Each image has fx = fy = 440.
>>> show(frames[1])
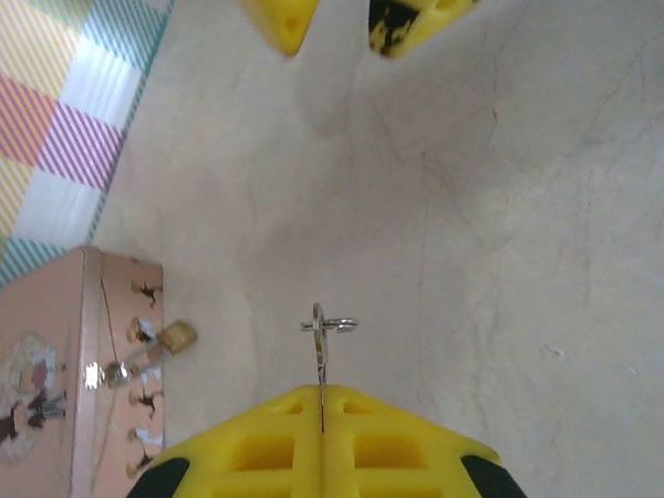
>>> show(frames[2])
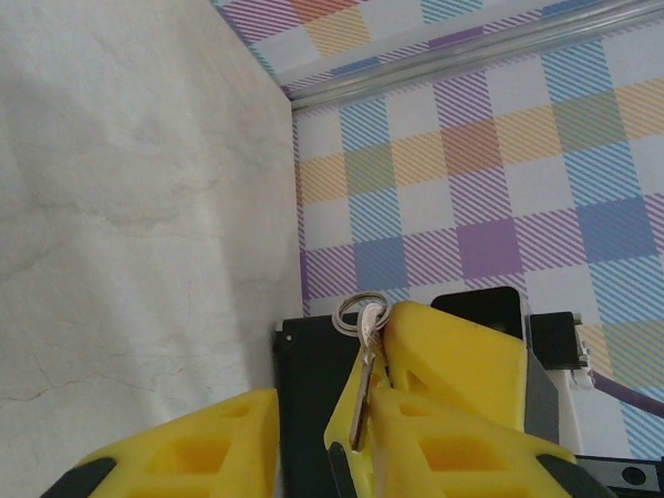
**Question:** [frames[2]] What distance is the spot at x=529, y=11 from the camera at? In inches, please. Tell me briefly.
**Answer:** The camera depth at the spot at x=529, y=11 is 27.0 inches.

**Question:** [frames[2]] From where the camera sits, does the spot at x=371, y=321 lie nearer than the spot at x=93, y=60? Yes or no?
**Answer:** Yes.

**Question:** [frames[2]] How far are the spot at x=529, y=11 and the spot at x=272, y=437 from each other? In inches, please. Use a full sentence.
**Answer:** Going straight from the spot at x=529, y=11 to the spot at x=272, y=437 covers 31.4 inches.

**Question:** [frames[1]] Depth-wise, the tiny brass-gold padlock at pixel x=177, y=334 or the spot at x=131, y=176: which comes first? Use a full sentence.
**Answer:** From the camera's viewpoint, the closer of the tiny brass-gold padlock at pixel x=177, y=334 and the spot at x=131, y=176 is the tiny brass-gold padlock at pixel x=177, y=334.

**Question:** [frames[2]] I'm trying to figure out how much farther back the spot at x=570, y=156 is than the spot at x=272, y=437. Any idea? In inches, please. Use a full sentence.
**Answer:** From the viewpoint, the spot at x=570, y=156 is farther than the spot at x=272, y=437 by approximately 23.5 inches.

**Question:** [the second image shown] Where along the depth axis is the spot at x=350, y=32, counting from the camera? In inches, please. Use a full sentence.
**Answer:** The image puts the spot at x=350, y=32 at a depth of 27.4 inches.

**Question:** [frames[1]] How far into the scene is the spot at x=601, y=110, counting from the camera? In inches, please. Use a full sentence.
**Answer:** The range from the camera to the spot at x=601, y=110 is 10.4 inches.

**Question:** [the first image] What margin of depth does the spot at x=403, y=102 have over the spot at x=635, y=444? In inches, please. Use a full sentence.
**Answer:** The distance from the camera to the spot at x=403, y=102 minus the distance to the spot at x=635, y=444 comes out to 4.7 inches.

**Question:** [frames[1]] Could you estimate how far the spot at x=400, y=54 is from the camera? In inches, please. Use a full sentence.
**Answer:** Judging by eye, the spot at x=400, y=54 is 6.4 inches from the camera.

